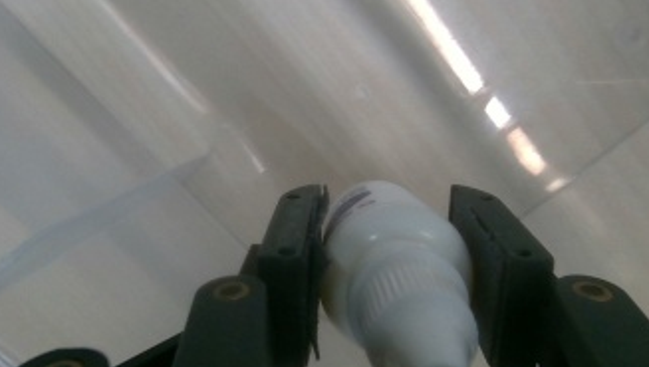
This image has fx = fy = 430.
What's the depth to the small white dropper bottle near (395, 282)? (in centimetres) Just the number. 7.3
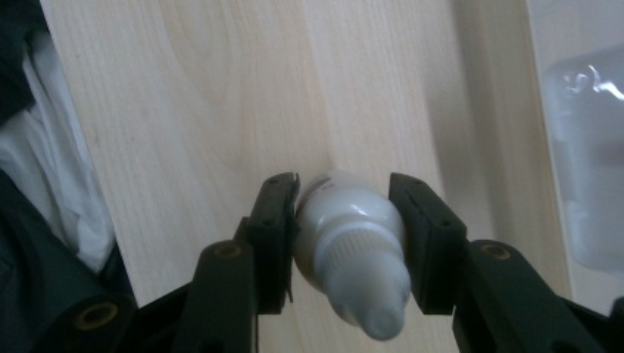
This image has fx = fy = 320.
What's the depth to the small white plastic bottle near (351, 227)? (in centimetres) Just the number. 7.7
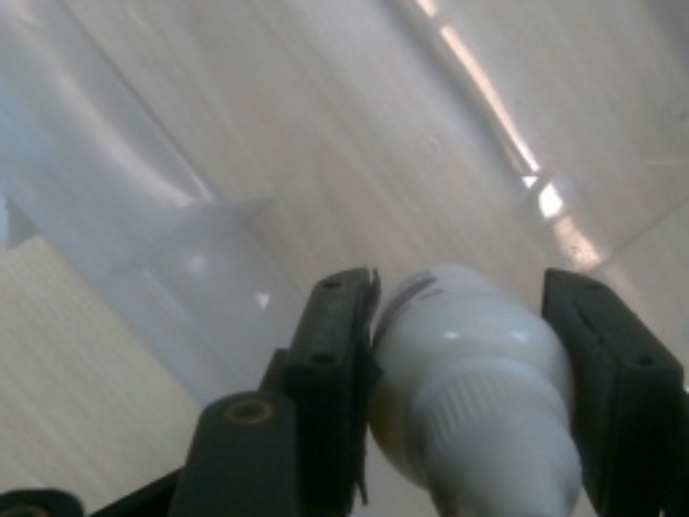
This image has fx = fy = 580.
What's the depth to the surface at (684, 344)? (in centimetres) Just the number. 21.8
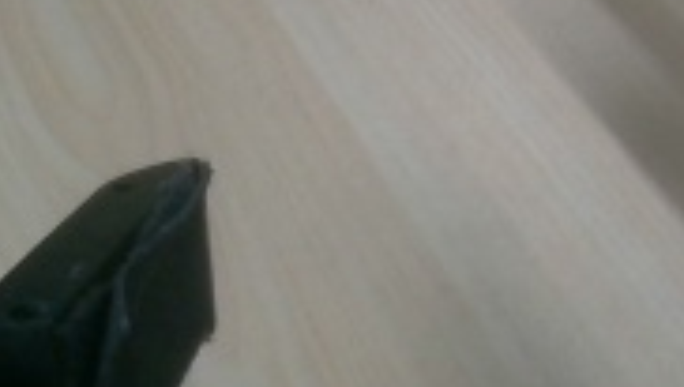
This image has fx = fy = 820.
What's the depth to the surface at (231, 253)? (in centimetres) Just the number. 18.0
